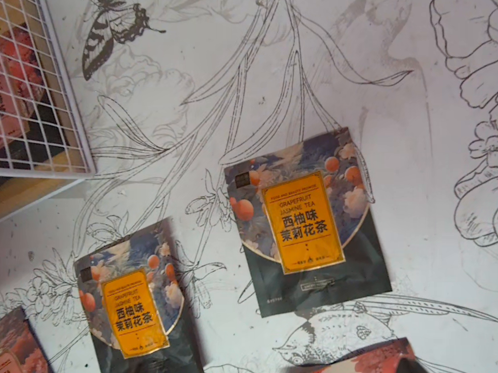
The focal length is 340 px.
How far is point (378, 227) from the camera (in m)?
0.195
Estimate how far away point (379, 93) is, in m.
0.195
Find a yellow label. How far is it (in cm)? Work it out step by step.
Location: (295, 201)
Edge pixels: (272, 233), (333, 216)
Apparent size = sqrt((333 - 272)^2 + (233 - 216)^2) = 63 px
Physical size: about 3.7 cm
Depth = focal length * physical size / apparent size = 340 * 3.7 / 63 = 20.0 cm
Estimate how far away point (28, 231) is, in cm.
25.0
